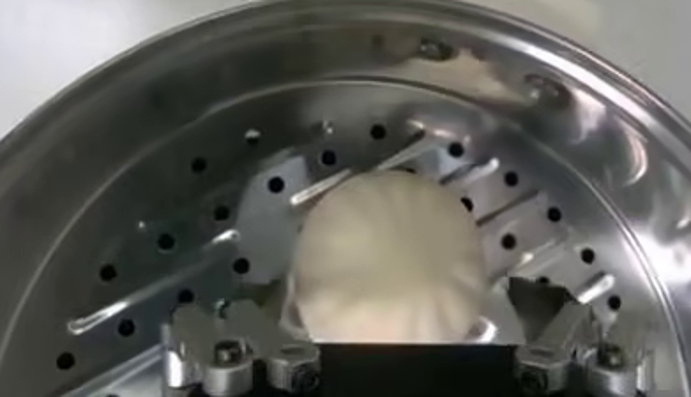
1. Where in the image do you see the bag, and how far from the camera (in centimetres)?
not in this picture
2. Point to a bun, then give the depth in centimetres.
(x=384, y=263), 23.5 cm
